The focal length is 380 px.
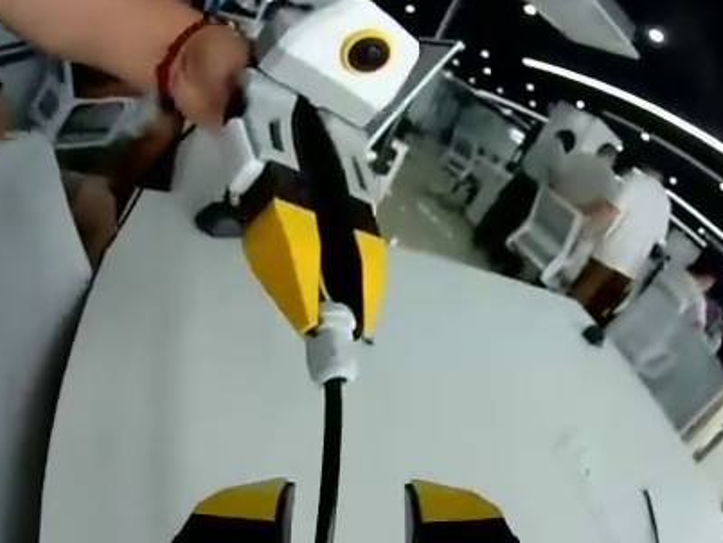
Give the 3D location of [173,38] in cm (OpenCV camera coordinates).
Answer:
(-12.7, -16.7, 20.7)

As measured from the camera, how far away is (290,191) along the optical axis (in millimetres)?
142

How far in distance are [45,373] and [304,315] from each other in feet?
0.873

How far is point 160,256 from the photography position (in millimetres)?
399

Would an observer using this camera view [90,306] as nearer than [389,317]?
Yes

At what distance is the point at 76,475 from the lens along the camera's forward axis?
17.1 cm

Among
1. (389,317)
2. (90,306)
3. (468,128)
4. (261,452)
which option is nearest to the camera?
(261,452)

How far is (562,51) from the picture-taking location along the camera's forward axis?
12.043 feet

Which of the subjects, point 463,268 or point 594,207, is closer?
point 463,268

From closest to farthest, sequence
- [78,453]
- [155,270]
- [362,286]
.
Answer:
[362,286] < [78,453] < [155,270]

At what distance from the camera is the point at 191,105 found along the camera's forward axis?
0.202 meters

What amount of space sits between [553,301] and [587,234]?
2.007 meters

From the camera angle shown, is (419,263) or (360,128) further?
(419,263)

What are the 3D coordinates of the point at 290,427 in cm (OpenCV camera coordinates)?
(-5.8, 12.9, 29.6)

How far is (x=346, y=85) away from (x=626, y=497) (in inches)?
24.69

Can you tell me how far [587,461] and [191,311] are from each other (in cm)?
55.3

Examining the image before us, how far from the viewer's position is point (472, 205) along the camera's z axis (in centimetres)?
443.0

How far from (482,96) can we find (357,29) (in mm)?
5456

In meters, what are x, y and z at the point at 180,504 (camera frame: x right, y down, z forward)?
(-0.119, 0.153, 0.198)

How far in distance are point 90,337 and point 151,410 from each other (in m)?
0.093

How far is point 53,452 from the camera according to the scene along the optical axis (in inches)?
6.83

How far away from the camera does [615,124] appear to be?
401.0cm

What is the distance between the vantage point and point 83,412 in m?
0.211
